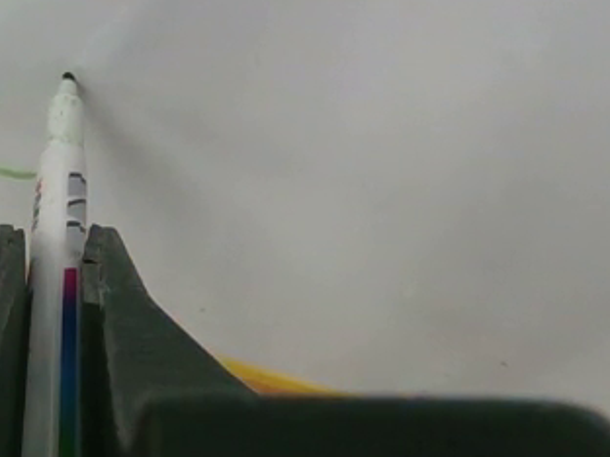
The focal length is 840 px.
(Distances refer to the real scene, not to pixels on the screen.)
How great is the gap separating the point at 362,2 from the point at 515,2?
0.028 meters

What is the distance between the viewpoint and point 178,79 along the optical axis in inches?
7.40

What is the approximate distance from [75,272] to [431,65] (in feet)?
0.296

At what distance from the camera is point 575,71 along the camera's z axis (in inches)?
7.15

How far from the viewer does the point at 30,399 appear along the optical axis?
108 mm

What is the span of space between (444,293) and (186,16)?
3.84 inches

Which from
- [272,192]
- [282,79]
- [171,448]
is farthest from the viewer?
[272,192]

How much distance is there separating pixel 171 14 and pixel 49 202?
0.053 metres

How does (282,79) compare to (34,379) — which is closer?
(34,379)

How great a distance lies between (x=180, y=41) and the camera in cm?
18.1

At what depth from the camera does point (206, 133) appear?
0.198m

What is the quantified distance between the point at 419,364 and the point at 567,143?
0.079 metres

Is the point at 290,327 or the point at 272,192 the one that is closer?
the point at 272,192

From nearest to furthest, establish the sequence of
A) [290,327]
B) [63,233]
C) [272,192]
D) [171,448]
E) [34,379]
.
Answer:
[171,448] < [34,379] < [63,233] < [272,192] < [290,327]

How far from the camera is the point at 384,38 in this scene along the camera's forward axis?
17.9 centimetres

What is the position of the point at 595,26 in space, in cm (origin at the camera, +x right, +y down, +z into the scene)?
(5.4, -3.9, 17.5)

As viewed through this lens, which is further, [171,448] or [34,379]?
[34,379]

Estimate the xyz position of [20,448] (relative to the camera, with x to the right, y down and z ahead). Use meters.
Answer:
(-0.035, 0.027, 0.102)

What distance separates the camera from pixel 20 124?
7.85 inches

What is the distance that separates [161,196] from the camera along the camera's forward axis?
0.212 m

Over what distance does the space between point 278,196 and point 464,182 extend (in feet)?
0.137

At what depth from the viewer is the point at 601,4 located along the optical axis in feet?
0.563

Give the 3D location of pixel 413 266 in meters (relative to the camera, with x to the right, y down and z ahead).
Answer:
(0.025, 0.009, 0.221)
